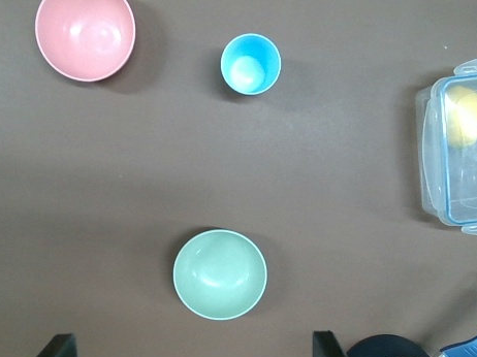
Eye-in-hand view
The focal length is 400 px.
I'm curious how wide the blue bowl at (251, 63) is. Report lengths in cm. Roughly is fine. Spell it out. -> eight centimetres
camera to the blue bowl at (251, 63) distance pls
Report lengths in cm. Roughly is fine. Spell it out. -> fifty-eight centimetres
